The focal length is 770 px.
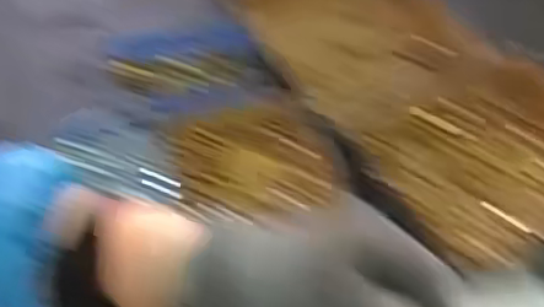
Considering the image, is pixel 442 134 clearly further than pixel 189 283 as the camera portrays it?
Yes

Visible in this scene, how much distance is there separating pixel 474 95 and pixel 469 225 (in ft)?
0.437

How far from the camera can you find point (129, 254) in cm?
40.4

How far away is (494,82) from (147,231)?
1.371 feet

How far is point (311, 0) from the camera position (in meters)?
0.779

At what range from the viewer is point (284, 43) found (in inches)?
30.45

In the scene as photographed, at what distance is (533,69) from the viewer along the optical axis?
0.687 metres

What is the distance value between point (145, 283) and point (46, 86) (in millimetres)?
442

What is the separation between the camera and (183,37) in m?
0.770

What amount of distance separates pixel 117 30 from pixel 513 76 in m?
0.402

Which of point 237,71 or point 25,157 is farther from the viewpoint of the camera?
point 237,71

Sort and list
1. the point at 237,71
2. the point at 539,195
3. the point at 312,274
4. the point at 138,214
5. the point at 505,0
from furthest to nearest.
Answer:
the point at 505,0
the point at 237,71
the point at 539,195
the point at 138,214
the point at 312,274

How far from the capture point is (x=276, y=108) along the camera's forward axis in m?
0.686

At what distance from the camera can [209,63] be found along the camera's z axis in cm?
75.8

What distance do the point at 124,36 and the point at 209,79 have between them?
10.7 cm

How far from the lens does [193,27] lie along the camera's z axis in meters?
0.768

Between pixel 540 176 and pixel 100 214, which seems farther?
pixel 540 176

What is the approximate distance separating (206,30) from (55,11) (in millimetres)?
191

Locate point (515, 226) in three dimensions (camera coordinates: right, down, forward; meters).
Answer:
(0.202, 0.061, 0.638)

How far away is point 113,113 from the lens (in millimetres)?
688

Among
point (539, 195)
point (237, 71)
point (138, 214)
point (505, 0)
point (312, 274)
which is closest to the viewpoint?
point (312, 274)

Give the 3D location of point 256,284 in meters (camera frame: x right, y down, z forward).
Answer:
(-0.008, 0.066, 0.387)

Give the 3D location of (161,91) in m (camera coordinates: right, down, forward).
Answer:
(-0.105, -0.059, 0.730)
